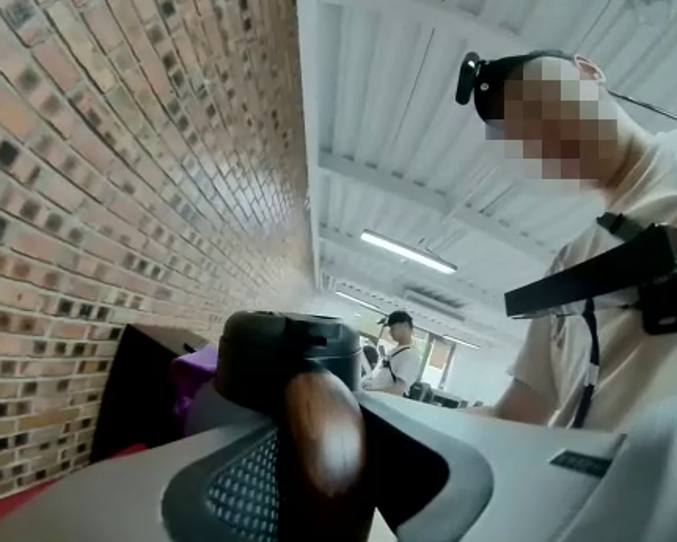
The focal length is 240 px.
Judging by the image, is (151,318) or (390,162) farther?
(390,162)

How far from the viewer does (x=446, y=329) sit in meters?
5.40

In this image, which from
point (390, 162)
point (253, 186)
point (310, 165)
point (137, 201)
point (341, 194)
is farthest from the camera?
point (341, 194)

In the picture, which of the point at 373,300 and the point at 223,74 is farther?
the point at 373,300

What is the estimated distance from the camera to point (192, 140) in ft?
2.09

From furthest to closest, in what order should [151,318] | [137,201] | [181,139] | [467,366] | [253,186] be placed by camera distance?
[467,366], [253,186], [151,318], [181,139], [137,201]

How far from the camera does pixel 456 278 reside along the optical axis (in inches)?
158.95

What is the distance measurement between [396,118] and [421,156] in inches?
17.03

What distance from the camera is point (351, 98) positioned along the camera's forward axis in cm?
165.4

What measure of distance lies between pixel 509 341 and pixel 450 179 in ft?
16.13

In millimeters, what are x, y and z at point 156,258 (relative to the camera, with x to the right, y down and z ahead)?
(-622, -45, 680)

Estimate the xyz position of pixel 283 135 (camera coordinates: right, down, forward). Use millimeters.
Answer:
(-311, -793, 1252)

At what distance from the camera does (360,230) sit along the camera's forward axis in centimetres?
368.5

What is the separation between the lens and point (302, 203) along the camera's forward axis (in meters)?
2.19

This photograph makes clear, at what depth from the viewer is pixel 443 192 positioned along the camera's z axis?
227.6 cm

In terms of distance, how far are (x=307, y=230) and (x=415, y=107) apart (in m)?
1.75

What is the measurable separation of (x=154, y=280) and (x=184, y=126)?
0.53 metres

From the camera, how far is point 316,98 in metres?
1.43

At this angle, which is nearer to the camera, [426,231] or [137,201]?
[137,201]

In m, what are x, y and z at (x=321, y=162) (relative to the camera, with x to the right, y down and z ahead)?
(-0.168, -1.121, 2.314)

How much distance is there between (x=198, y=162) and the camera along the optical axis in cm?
71.2

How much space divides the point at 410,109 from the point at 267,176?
1.22 meters

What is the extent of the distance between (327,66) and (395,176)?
1227 millimetres
